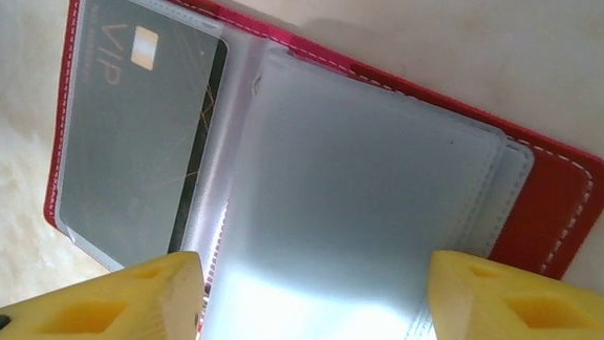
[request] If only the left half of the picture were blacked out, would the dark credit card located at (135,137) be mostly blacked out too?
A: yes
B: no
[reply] A
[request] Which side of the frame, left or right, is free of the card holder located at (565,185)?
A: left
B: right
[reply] A
